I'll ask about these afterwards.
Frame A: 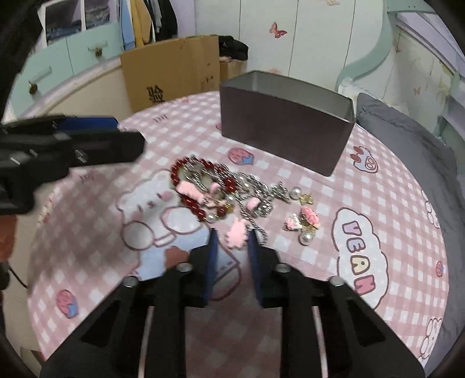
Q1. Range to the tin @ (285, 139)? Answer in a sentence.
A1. The tin @ (285, 139) appears at a camera distance of 0.173 m.

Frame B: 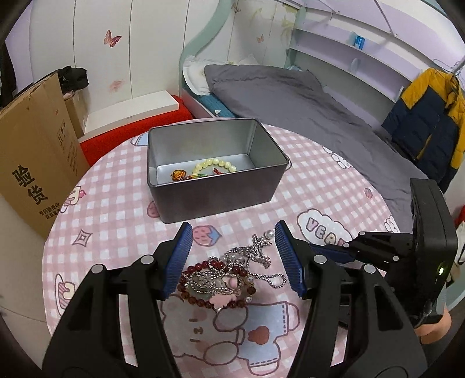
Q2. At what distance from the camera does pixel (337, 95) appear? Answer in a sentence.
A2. As far as I can tell, pixel (337, 95) is 1.335 m from the camera.

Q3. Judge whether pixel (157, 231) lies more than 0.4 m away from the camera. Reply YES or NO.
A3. NO

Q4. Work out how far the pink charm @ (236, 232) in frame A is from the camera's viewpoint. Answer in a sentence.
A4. The pink charm @ (236, 232) in frame A is at a depth of 0.132 m.

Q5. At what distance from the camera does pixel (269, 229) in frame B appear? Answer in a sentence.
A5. Pixel (269, 229) in frame B sits 0.203 m from the camera.

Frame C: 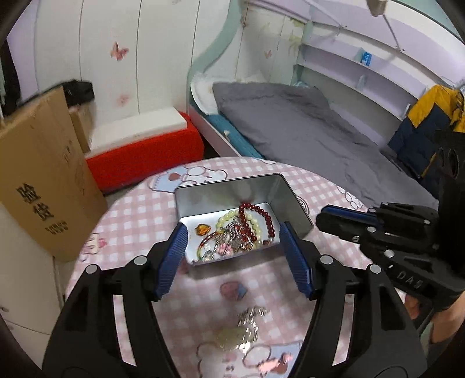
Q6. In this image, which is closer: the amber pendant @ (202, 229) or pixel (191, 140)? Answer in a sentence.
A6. Weighing the amber pendant @ (202, 229) against pixel (191, 140) for camera distance, the nearer is the amber pendant @ (202, 229).

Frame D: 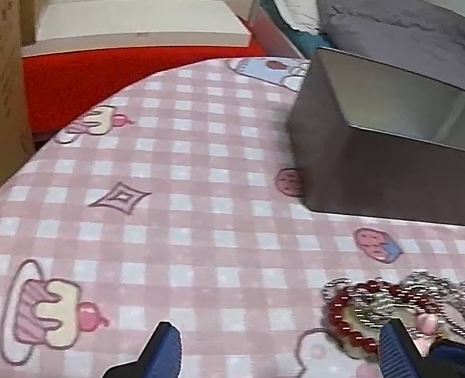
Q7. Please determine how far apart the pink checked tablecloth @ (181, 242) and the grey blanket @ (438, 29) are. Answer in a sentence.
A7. The segment joining the pink checked tablecloth @ (181, 242) and the grey blanket @ (438, 29) has a length of 1.363 m.

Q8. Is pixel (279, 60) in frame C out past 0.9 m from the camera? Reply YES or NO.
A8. YES

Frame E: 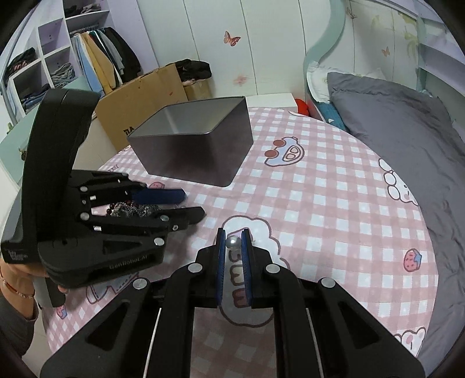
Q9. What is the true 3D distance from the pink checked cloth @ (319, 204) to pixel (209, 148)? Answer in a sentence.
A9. The actual distance between the pink checked cloth @ (319, 204) and pixel (209, 148) is close to 0.116 m.

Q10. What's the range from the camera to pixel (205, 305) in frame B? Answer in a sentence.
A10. The picture puts pixel (205, 305) in frame B at a depth of 0.128 m.

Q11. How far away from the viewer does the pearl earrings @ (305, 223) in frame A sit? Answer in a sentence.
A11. Measured from the camera, the pearl earrings @ (305, 223) in frame A is 0.136 m away.

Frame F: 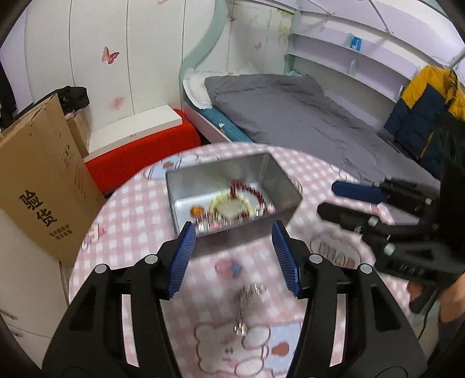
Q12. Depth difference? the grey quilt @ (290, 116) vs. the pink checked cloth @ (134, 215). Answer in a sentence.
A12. The camera's distance to the grey quilt @ (290, 116) is greater than its distance to the pink checked cloth @ (134, 215) by 0.700 m.

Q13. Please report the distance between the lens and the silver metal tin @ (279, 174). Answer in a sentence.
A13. The depth of the silver metal tin @ (279, 174) is 0.235 m.

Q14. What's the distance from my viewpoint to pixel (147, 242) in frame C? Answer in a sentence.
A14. Pixel (147, 242) in frame C lies at roughly 0.210 m from the camera.

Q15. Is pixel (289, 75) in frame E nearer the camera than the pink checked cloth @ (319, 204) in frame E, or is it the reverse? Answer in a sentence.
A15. Looking at pixel (289, 75) in frame E and the pink checked cloth @ (319, 204) in frame E, what sits nearer the lens is the pink checked cloth @ (319, 204) in frame E.

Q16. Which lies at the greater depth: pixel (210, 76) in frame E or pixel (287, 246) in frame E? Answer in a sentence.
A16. Of pixel (210, 76) in frame E and pixel (287, 246) in frame E, the more remote from the camera is pixel (210, 76) in frame E.

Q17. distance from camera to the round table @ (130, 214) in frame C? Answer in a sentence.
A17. The round table @ (130, 214) in frame C sits 0.233 m from the camera.

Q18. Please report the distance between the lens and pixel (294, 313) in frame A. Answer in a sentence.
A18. Relative to the camera, pixel (294, 313) in frame A sits at a depth of 0.050 m.

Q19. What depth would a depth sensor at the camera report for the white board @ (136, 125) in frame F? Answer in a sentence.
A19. In camera coordinates, the white board @ (136, 125) in frame F has a depth of 0.998 m.

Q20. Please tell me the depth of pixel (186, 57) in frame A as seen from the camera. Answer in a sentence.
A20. The depth of pixel (186, 57) in frame A is 0.580 m.

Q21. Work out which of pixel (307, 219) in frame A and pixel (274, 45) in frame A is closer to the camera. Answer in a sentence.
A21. For pixel (307, 219) in frame A versus pixel (274, 45) in frame A, closer to the camera is pixel (307, 219) in frame A.

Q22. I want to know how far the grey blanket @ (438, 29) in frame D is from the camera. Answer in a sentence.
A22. The picture puts the grey blanket @ (438, 29) in frame D at a depth of 1.188 m.

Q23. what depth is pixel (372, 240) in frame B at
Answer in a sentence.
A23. Pixel (372, 240) in frame B appears at a camera distance of 0.146 m.

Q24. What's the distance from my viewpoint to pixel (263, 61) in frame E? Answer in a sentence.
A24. Along the camera's viewing axis, pixel (263, 61) in frame E is 1.048 m out.

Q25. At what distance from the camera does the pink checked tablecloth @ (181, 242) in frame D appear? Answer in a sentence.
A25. The z-distance from the camera to the pink checked tablecloth @ (181, 242) in frame D is 0.208 m.

